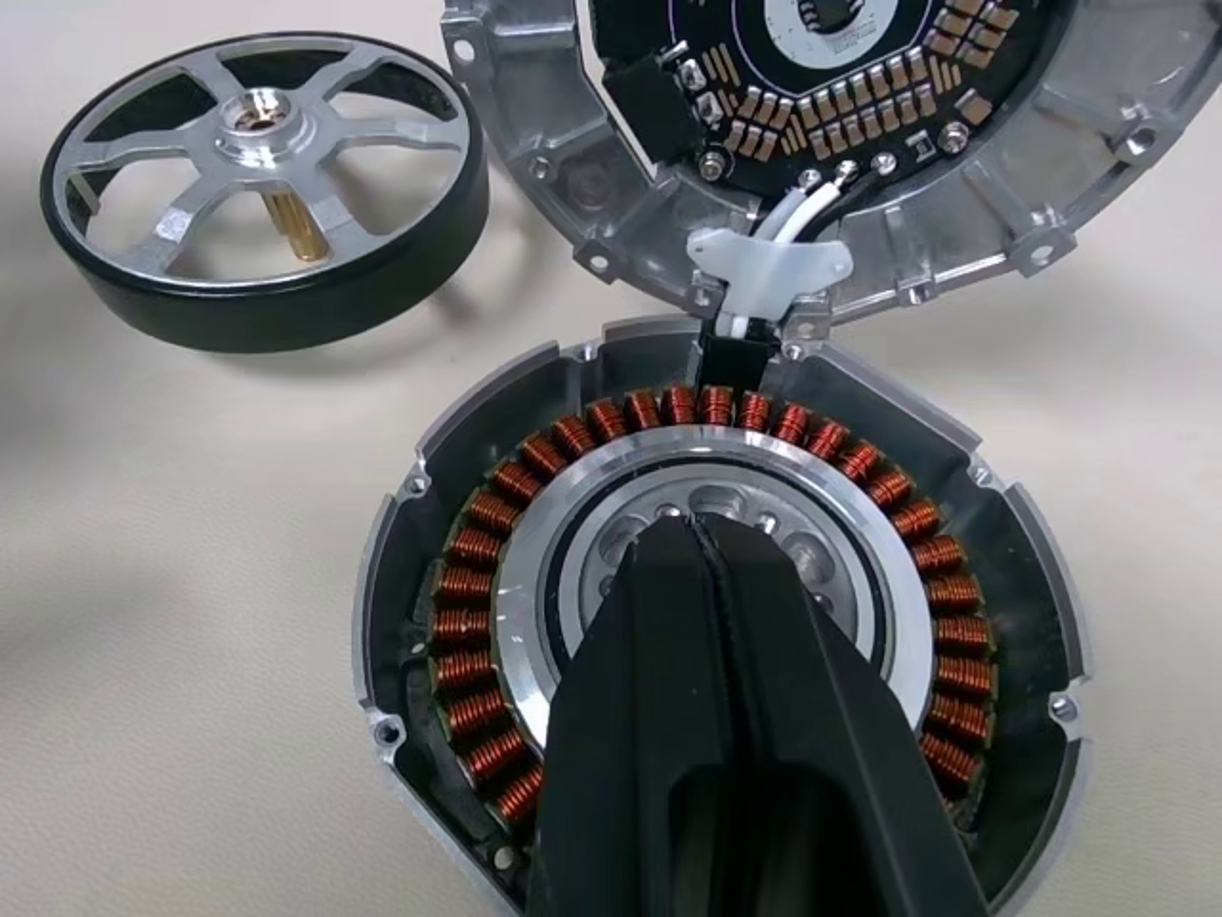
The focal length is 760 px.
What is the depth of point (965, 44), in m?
0.090
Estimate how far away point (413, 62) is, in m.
0.161
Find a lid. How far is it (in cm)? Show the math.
Pixel: (995, 123)
Opposite edges: (506, 163), (1154, 163)
Apparent span = 1154 − 506 = 648 px
Real span ≈ 8.2 cm
Depth = focal length × real span / apparent span = 760 × 8.2 / 648 = 9.6 cm
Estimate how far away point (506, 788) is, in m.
0.093
